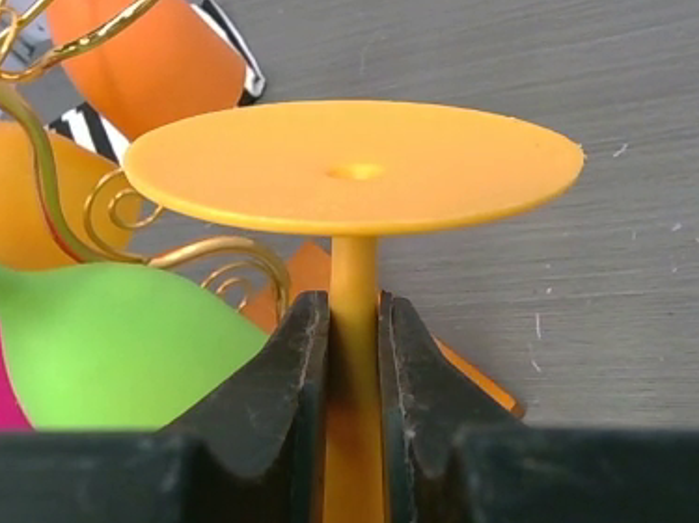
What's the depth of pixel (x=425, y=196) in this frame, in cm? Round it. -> 11 cm
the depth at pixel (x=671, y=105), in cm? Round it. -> 49 cm
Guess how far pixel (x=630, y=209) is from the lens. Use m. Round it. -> 0.46 m
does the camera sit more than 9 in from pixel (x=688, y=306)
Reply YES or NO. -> YES
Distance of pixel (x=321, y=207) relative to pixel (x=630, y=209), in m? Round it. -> 0.41 m
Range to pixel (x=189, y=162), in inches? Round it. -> 5 in
